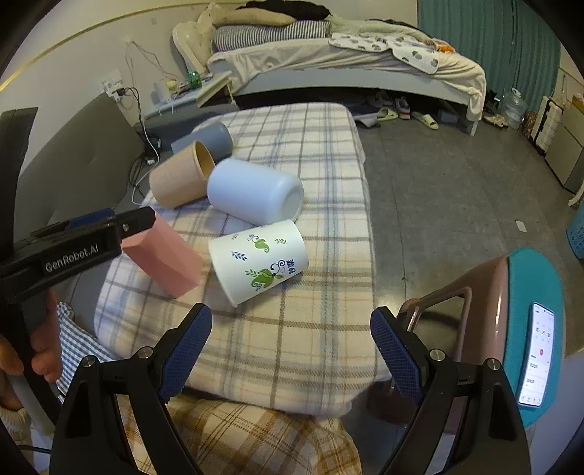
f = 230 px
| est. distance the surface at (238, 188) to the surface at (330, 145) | 20.8 centimeters. |
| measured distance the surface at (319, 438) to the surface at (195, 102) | 130.0 centimeters. |
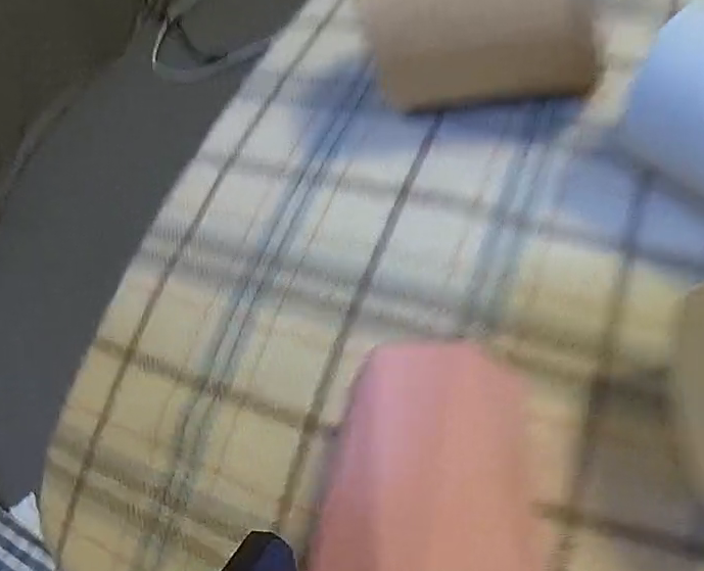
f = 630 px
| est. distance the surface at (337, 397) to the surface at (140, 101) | 62.7 centimeters. |
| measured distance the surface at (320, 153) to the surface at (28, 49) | 65.6 centimeters. |
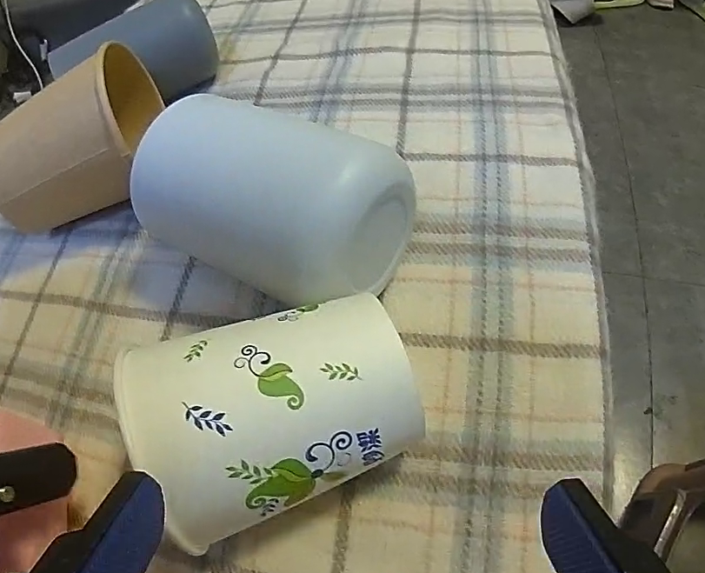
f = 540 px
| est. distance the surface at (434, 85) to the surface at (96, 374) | 24.3 centimeters. |
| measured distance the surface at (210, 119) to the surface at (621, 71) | 122.4 centimeters. |
